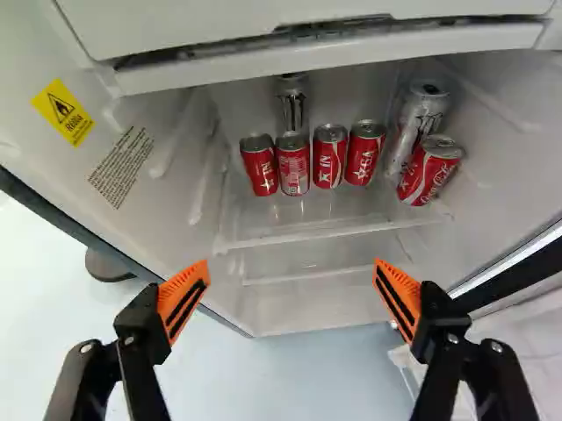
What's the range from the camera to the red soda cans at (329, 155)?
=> Close to 34.5 cm.
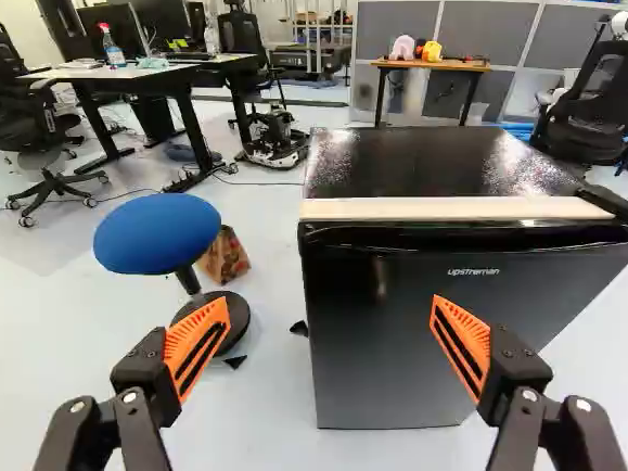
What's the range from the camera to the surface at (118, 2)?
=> Close to 157.0 cm.
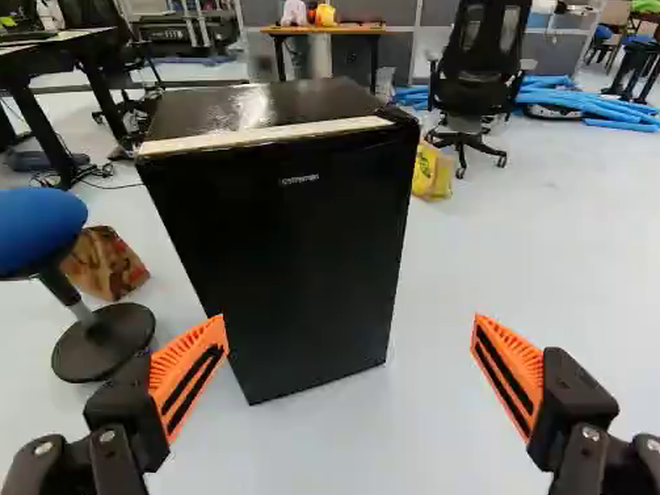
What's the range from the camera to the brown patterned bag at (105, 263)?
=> Close to 119.8 cm.
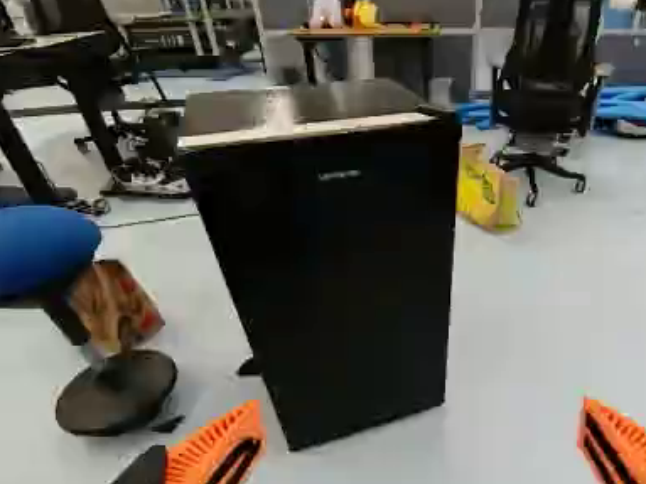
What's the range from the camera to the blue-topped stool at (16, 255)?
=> Close to 92.7 cm.
